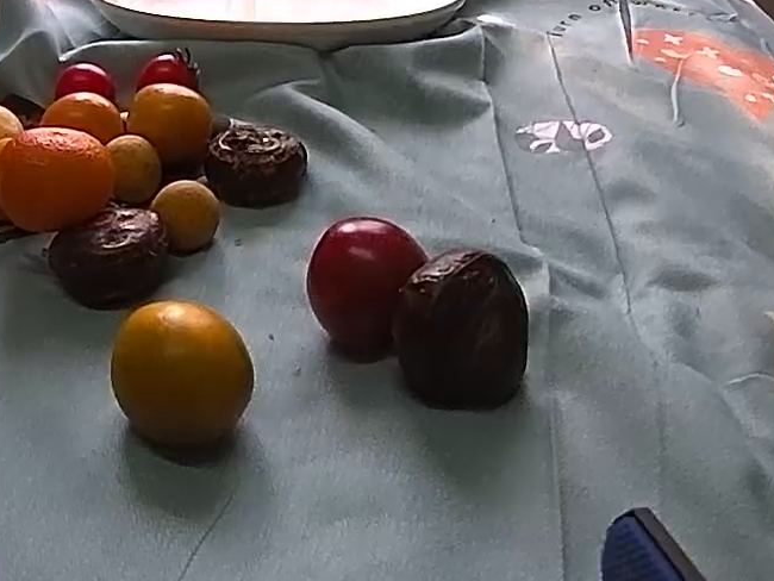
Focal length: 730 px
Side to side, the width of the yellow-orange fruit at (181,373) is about 3.9 cm.
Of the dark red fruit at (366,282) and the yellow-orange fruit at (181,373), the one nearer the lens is the yellow-orange fruit.
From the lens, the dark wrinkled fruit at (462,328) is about 19.8 cm away.
